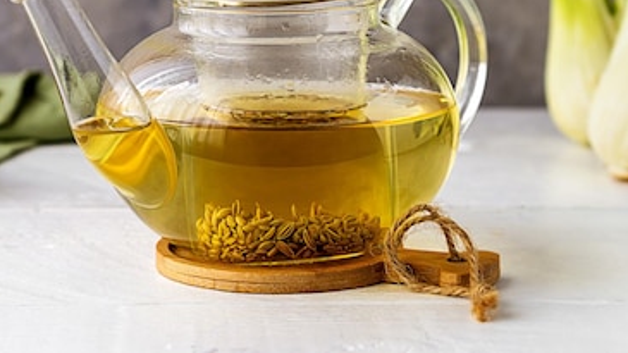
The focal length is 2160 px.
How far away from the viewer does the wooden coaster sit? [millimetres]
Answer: about 795 millimeters
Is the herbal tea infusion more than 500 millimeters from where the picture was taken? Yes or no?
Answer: yes
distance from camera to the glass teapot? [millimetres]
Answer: about 795 millimeters
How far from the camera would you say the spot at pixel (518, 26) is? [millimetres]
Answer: about 1287 millimeters
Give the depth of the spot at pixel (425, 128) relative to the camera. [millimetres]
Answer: about 801 millimeters
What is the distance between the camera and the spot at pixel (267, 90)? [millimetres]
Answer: about 794 millimeters
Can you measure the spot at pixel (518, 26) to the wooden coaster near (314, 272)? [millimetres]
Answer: about 519 millimeters
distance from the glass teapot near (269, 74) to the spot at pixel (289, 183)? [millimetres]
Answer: about 43 millimeters
